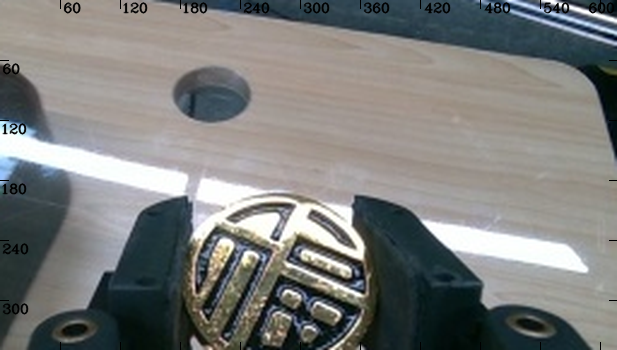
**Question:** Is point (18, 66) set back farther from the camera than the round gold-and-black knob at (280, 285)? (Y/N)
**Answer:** Y.

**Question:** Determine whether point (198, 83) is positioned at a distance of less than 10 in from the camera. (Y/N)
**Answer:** N.

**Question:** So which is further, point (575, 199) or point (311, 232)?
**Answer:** Point (575, 199).

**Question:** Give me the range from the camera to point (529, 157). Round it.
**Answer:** 13 in.

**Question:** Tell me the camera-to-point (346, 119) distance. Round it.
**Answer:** 13 in.

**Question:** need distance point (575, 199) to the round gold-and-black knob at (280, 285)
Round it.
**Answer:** 11 in.

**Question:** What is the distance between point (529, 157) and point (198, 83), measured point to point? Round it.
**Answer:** 8 in.

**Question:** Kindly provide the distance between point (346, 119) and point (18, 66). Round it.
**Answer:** 9 in.

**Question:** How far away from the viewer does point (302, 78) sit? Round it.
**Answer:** 14 in.

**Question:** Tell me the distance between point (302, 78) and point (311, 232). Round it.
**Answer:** 11 in.

